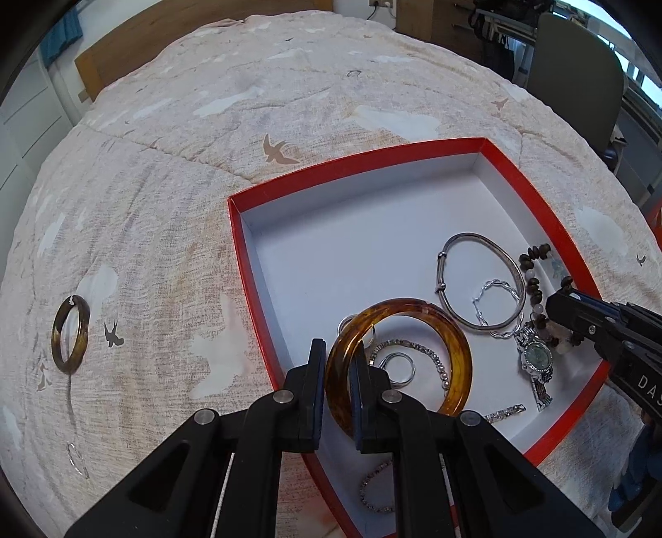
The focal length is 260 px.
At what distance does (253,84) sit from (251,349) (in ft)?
1.416

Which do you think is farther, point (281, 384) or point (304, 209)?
point (304, 209)

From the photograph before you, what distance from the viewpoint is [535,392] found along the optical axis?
0.109 metres

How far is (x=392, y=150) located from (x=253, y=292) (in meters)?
0.125

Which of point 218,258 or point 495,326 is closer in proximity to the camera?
point 495,326

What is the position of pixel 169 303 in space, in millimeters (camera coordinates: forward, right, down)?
(145, -108, 22)

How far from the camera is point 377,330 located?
0.446 feet

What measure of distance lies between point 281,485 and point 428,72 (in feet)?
1.873

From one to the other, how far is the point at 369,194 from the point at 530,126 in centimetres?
32.0

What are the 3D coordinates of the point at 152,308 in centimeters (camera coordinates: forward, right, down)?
(14.3, -12.3, 2.6)

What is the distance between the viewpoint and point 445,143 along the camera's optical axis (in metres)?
0.161

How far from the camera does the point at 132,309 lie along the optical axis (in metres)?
0.144

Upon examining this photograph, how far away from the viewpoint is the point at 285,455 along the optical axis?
10.3 cm

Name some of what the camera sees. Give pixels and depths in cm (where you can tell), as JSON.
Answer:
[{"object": "beige quilt", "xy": [206, 124], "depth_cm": 27.5}, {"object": "shallow red box", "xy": [360, 162], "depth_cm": 15.5}, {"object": "brown tortoiseshell bangle", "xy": [71, 335]}, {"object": "amber bangle", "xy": [455, 343]}, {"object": "plain silver ring", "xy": [399, 366]}, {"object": "silver watch", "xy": [535, 358], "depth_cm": 11.3}]

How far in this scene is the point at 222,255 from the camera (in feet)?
0.526

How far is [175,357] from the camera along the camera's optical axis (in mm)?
129

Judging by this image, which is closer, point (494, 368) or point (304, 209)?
point (494, 368)

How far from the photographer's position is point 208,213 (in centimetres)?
18.0
